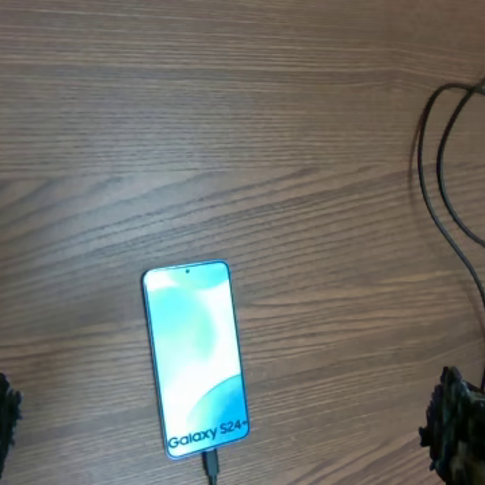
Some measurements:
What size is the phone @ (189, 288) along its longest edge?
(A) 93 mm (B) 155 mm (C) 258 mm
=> B
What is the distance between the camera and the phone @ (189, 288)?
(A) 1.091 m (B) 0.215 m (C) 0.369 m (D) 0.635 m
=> C
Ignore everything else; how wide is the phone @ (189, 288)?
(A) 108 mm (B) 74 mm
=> B
